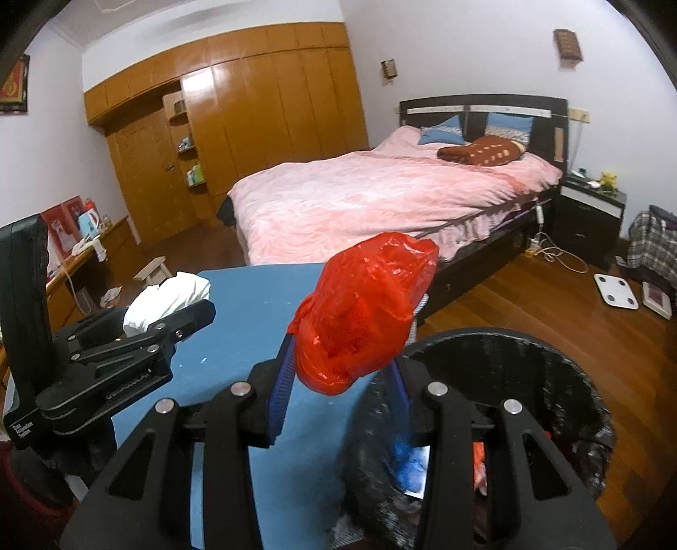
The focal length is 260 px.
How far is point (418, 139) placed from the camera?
206.0cm

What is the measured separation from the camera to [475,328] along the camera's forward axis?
1.138 ft

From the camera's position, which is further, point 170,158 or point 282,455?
point 170,158

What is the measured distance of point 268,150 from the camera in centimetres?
287.6

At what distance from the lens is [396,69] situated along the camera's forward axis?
2.222m

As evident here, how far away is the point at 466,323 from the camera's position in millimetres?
1003

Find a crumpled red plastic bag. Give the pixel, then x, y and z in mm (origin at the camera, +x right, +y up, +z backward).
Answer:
(364, 313), at (8, -12, -86)

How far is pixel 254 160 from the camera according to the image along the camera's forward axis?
2849mm

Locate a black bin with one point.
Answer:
(563, 381)

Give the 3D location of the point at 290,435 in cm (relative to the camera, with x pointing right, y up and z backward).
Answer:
(-6.1, -19.7, -27.6)

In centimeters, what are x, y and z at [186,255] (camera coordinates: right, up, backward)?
(-161.5, 23.5, -240.1)

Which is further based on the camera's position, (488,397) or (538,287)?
(538,287)

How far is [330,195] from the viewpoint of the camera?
102.0cm

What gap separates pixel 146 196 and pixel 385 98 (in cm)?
346.7

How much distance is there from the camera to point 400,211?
866 mm

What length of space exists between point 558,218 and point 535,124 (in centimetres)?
72.2

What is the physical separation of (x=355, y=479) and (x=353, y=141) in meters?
3.762

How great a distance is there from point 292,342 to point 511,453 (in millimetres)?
93

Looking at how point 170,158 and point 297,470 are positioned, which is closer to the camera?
point 297,470
